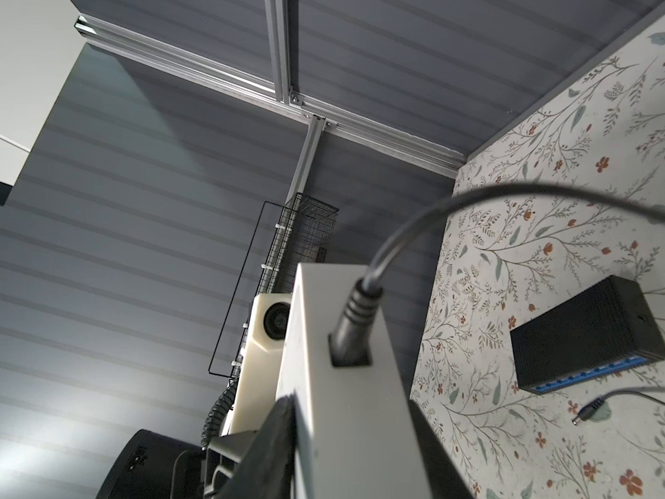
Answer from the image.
Pick the nearer of the spot at pixel (x=415, y=34) and the spot at pixel (x=390, y=86).
A. the spot at pixel (x=415, y=34)
B. the spot at pixel (x=390, y=86)
A
Can you measure the spot at pixel (x=238, y=282) to the spot at pixel (x=460, y=153)?
A. 131.8 cm
B. 90.0 cm
C. 61.4 cm
D. 193.3 cm
C
Say how far the spot at pixel (x=415, y=34) is from the spot at pixel (x=599, y=281).
A. 29.5 cm
B. 20.5 cm
C. 42.3 cm
C
Determine the additional camera distance of the spot at pixel (x=460, y=153) over the spot at pixel (x=483, y=124).
A. 12.2 cm
B. 23.2 cm
C. 6.4 cm
D. 3.4 cm
A
Kindly provide the distance between the spot at pixel (x=483, y=124) and the spot at pixel (x=418, y=268).
A. 57.1 cm
B. 33.5 cm
B
